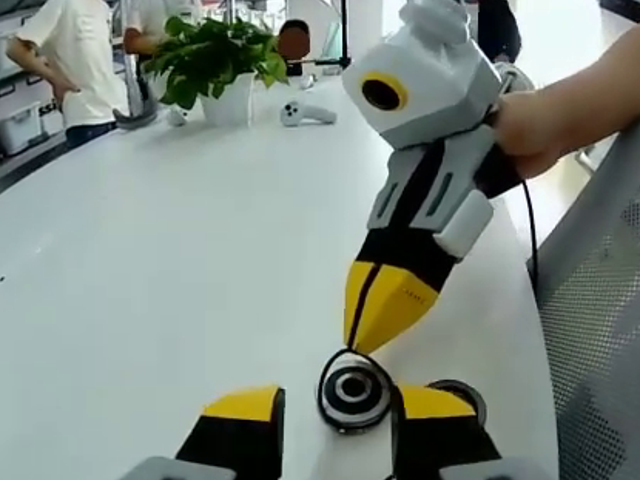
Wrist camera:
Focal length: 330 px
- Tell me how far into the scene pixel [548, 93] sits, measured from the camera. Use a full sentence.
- In camera coordinates, pixel [548, 93] has a depth of 16.5 centimeters.
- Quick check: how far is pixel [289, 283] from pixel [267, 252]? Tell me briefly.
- Straight-line distance, pixel [289, 283] to pixel [267, 252]: 5.2 centimeters.
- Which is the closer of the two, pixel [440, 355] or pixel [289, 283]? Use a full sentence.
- Of pixel [289, 283] and pixel [440, 355], the one nearer the lens is pixel [440, 355].
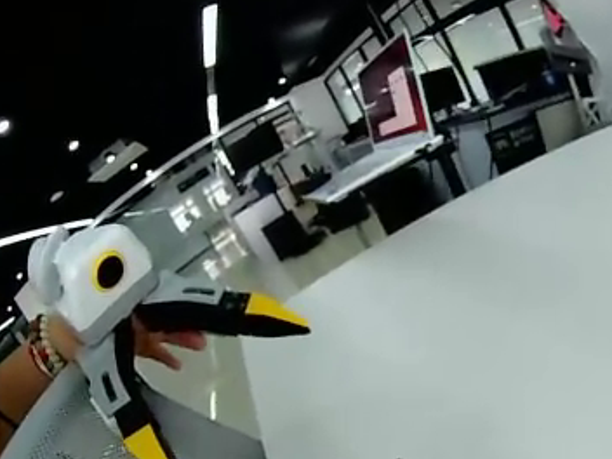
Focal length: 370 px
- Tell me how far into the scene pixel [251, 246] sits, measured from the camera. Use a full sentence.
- In camera coordinates, pixel [251, 246] has a depth of 409.7 centimeters.
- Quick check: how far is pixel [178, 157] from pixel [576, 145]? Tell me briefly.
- Straight-line distance, pixel [178, 157] to pixel [576, 145]: 555.1 centimeters.
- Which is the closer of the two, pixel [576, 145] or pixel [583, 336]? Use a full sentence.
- Of pixel [583, 336] and pixel [576, 145], the one nearer the lens is pixel [583, 336].
